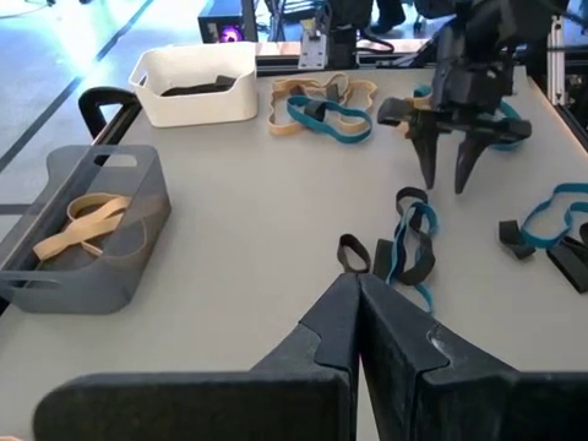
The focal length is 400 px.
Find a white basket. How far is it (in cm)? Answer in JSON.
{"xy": [175, 66], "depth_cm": 72.0}
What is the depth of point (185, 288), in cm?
42.4
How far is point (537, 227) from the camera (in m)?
0.463
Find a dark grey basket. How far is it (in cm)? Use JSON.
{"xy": [77, 283], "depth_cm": 36.3}
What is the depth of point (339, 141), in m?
0.603
